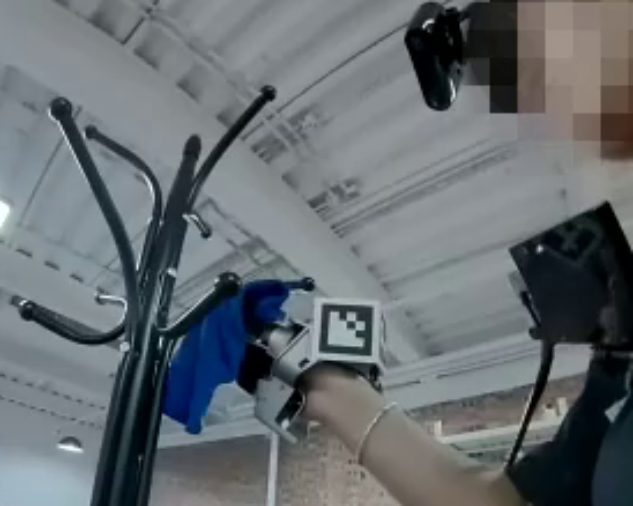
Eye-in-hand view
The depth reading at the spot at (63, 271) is 8.1 ft.
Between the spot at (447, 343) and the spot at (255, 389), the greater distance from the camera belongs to the spot at (447, 343).
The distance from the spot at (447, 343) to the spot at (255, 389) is 12.0 ft.
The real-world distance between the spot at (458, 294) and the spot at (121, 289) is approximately 9.5 ft.
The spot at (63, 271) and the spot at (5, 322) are 2.7 ft apart.
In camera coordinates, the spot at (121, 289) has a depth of 9.0 ft.
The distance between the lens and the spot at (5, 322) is 7.7 ft.
